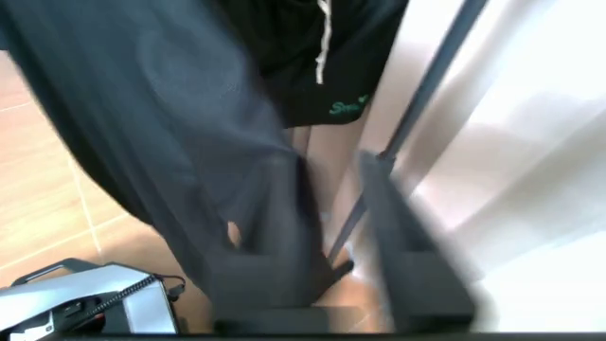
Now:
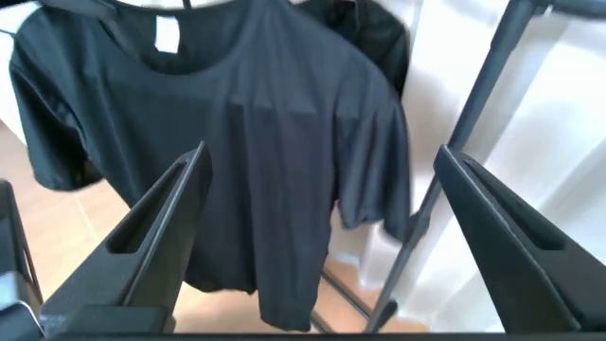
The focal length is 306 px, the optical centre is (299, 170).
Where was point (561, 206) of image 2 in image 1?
[538, 182]
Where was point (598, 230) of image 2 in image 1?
[568, 212]
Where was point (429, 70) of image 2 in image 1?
[436, 0]
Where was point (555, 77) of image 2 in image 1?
[575, 20]
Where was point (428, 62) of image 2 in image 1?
out of view
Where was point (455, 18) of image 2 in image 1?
out of view
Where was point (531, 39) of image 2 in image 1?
out of view
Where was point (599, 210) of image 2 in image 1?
[576, 190]
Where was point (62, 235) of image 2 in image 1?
[30, 133]
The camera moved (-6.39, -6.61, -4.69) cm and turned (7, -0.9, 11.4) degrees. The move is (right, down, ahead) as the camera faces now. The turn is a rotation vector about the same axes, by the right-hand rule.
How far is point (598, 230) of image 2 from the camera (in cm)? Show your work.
In image 1: (568, 212)
Lens distortion: too large to triangulate
Depth ≈ 52.1 cm
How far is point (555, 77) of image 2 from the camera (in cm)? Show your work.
In image 1: (575, 20)
Lens distortion: small
Corrected for the turn = (575, 20) rotated by (-7, 0.9, -11.4) degrees = (537, 14)
Parallax in y = 14 - 77 = -63 px
Pixels from centre = 14 - 170 = -156 px
Depth = (focal length · move down - pixels from centre · move ahead) / parallax = (306 · (-6.61) - (-156) · (-4.69)) / (-63) = (-2022.66 - 731.64) / (-63) = -2754.3 / (-63) = 43.7 cm
